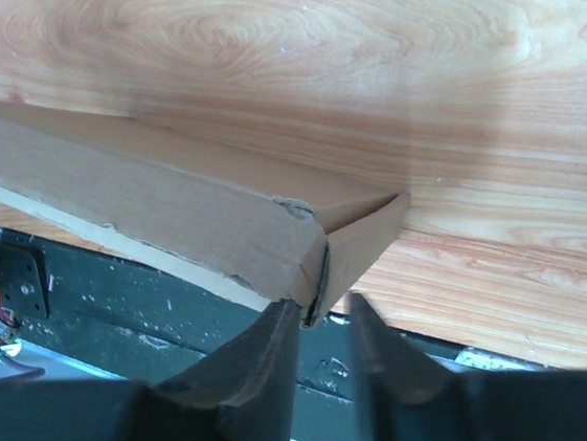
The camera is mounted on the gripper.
With respect to the fingers, the cardboard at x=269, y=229 is located on the left.
